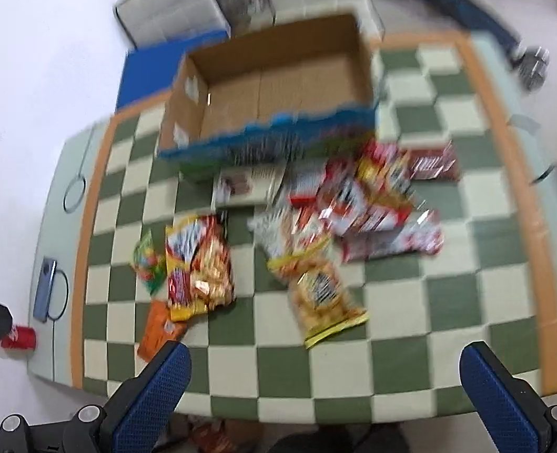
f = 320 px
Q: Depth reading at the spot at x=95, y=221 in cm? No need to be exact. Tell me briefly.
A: Looks like 64 cm.
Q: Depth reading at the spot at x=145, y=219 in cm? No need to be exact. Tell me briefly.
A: Looks like 59 cm.
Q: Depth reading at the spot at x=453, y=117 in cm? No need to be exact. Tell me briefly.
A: Looks like 46 cm.
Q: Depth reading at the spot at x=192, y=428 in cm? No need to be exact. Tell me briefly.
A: Looks like 94 cm.
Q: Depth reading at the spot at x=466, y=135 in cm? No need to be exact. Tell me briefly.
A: Looks like 44 cm.
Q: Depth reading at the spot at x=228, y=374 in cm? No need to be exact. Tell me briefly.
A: Looks like 43 cm.
